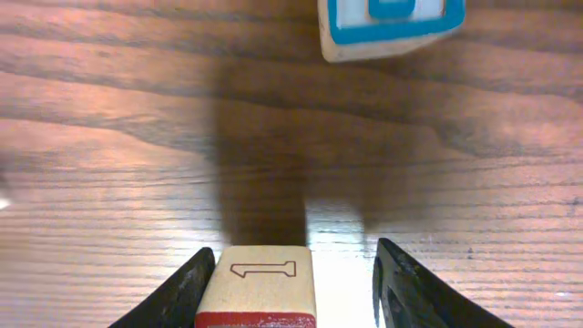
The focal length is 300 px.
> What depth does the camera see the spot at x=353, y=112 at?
0.099 m from the camera.
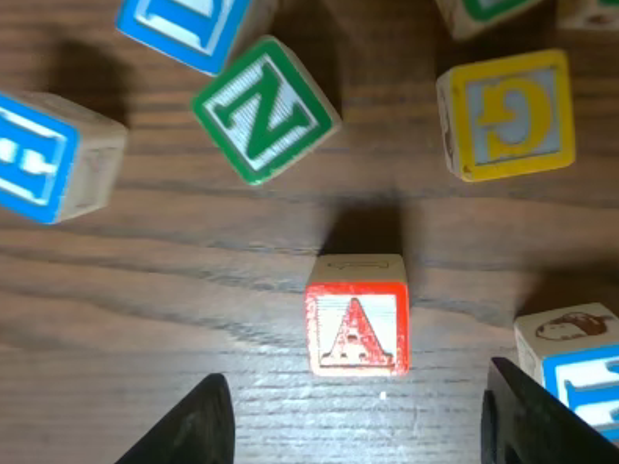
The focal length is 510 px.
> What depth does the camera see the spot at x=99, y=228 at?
0.182 m from the camera.
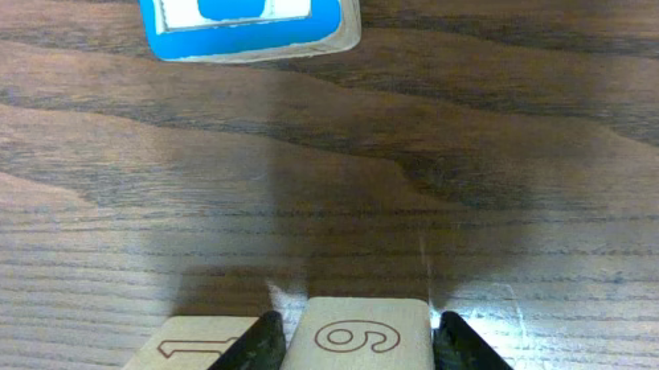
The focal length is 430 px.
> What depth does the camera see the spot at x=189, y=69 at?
0.097 m from the camera.
